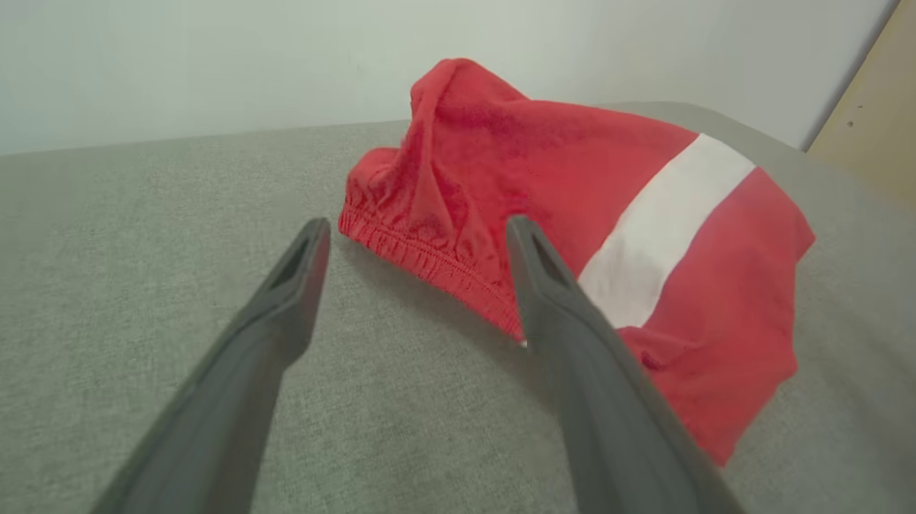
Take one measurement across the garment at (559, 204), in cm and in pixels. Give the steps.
Actual size ~ 21.6 cm
Edges: (412, 114), (792, 348)
Size in the image = sqrt((792 - 412)**2 + (348 - 114)**2) = 446 px
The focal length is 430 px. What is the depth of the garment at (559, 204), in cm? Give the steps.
Depth = focal length * actual size / size in the image = 430 * 21.6 / 446 = 20.8 cm
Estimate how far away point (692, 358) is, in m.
0.178
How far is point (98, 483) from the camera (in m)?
0.139
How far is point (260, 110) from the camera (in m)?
0.519
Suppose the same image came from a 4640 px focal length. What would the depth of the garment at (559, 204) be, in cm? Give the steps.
Depth = focal length * actual size / size in the image = 4640 * 21.6 / 446 = 224.7 cm
